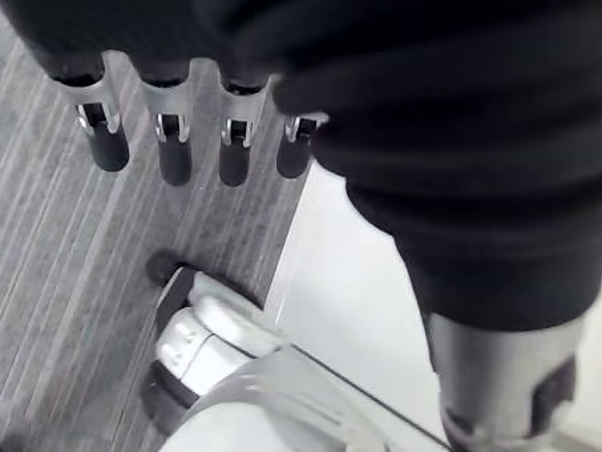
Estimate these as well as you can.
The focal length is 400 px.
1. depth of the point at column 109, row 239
55.2 cm
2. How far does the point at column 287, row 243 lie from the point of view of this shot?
64.0 cm
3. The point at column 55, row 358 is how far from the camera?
52.8 cm
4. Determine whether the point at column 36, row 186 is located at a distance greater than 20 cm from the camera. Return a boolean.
true
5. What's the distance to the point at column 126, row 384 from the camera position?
55.9 cm
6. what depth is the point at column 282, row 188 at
64.1 cm
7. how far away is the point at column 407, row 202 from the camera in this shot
7.0 cm
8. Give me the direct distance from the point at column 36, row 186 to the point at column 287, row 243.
37.0 cm
